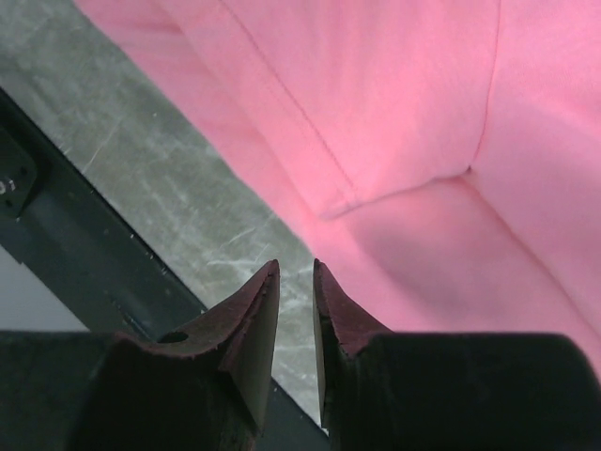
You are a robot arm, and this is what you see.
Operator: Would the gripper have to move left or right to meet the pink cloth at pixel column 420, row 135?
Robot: Right.
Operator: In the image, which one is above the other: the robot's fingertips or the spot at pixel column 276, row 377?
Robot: The robot's fingertips.
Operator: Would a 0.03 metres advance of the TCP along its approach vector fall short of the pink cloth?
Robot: Yes.
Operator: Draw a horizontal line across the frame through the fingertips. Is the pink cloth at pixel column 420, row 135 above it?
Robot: Yes.
